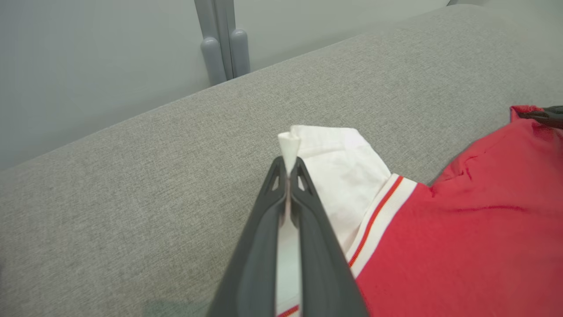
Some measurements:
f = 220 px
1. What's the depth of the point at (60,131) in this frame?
42.6cm.
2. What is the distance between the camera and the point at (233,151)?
19.0cm.
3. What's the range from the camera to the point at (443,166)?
20.1cm.
